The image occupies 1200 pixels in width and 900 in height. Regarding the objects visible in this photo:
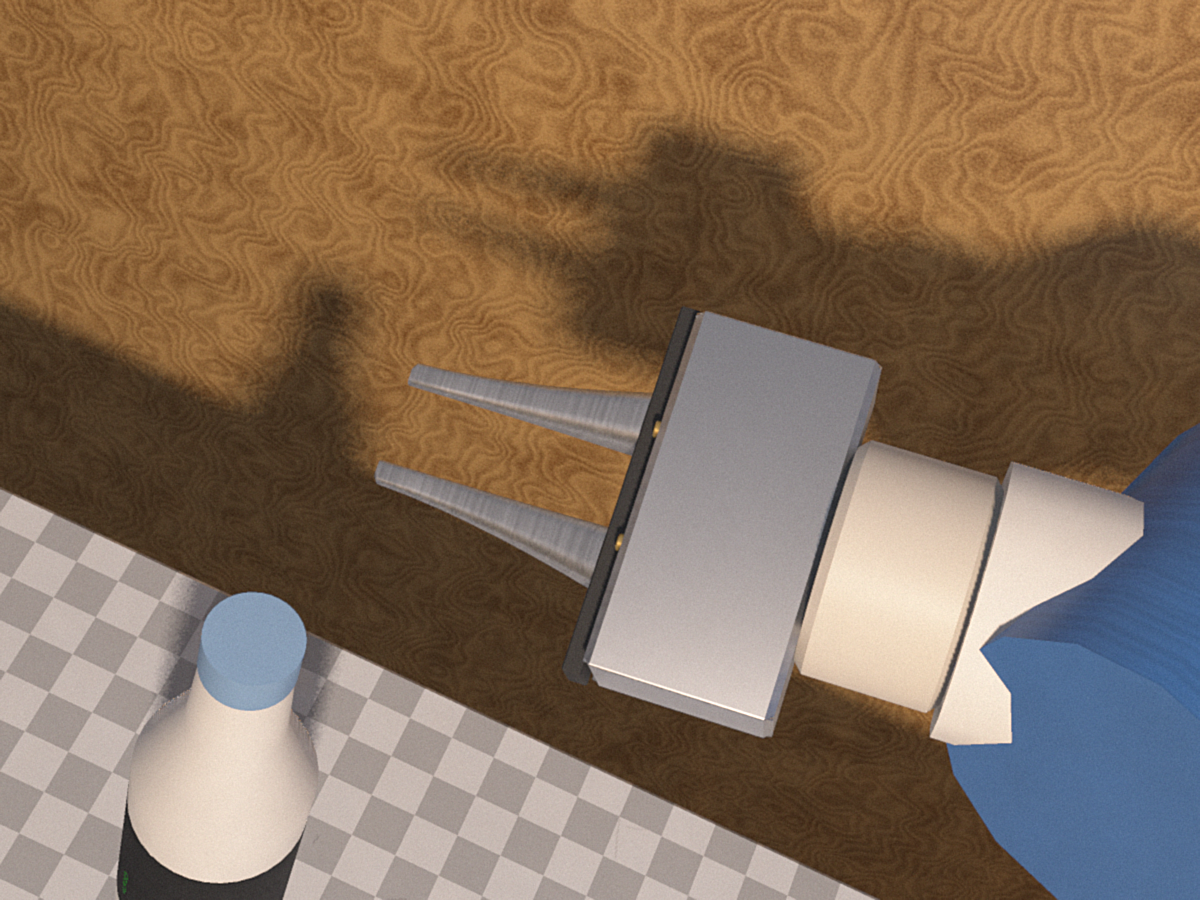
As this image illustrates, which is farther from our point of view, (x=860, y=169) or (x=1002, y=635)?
(x=860, y=169)

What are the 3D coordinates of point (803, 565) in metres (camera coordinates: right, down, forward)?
(0.056, 0.032, 0.592)

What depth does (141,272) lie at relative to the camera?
3.631 ft

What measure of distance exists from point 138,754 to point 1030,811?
282mm

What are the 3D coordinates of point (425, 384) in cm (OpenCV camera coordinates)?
(-5.1, -1.9, 63.1)

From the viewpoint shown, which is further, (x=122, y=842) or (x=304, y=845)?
(x=304, y=845)

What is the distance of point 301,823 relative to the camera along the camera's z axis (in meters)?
0.700

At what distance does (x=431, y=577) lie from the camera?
1.232m

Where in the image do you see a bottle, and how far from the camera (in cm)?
(223, 767), 65.9 cm

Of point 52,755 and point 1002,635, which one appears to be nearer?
point 1002,635

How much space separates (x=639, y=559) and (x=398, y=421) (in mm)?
543

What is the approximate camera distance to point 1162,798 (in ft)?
1.808

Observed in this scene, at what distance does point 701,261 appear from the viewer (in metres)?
0.945

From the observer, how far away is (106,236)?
43.07 inches

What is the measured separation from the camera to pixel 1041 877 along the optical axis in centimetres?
60.7

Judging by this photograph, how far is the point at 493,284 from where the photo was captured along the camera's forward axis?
1010 mm

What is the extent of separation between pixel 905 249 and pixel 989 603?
1.146ft

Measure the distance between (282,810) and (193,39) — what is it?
0.410m
